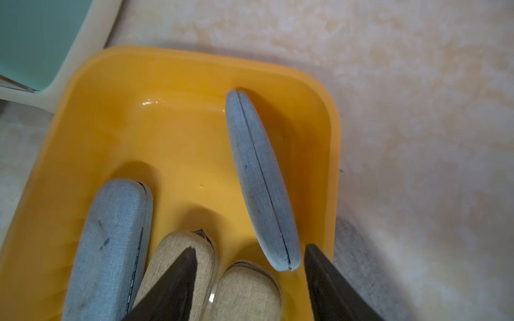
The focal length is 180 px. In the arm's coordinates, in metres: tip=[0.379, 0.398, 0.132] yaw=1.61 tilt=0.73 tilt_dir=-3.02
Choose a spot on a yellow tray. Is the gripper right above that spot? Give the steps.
Yellow tray: at (138, 124)
Where the gripper would land: (258, 241)
Offset right in the picture ≈ -0.153 m
Offset up in the picture ≈ 0.121 m
Picture right, in the arm's axes = (cos(yaw), sin(yaw)) = (cos(1.61), sin(1.61)) = (-0.039, 0.999)
Picture up, in the arm's axes = (-sin(yaw), cos(yaw)) = (-0.999, -0.039)
Move = offset right × picture right + offset up × picture up = -0.153 × (-0.039, 0.999) + 0.121 × (-0.999, -0.039) = (-0.115, -0.158) m
New position = tip + move = (0.379, 0.398) + (-0.115, -0.158) = (0.264, 0.240) m
Length of the move = √((-0.115)² + (-0.158)²) = 0.195 m
Lined up (within 0.02 m)? 0.195 ≥ 0.02, so no
